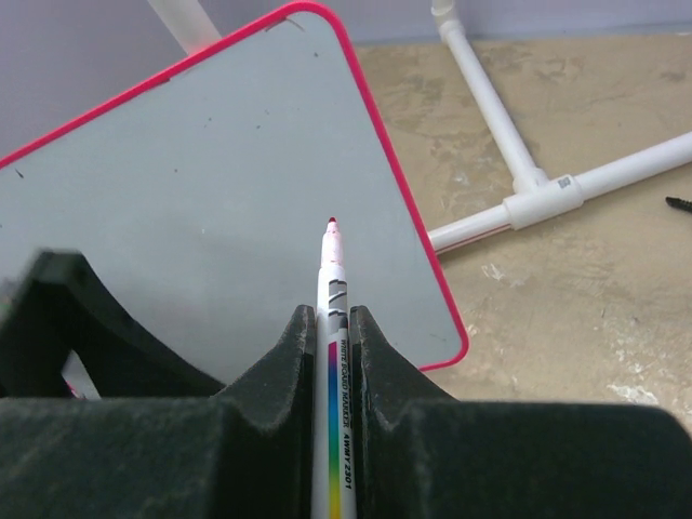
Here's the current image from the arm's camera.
From the viewpoint of this shot, is the surface at (612, 292) under 22 centimeters away? (yes/no)
No.
Let me check the distance from the surface at (335, 270) to the surface at (140, 164). No need to be exact. Reply in plain English.
The surface at (335, 270) and the surface at (140, 164) sit about 25 centimeters from each other.
Check whether the distance from the camera to the surface at (335, 270) is below 6.7 centimeters. (yes/no)
No.
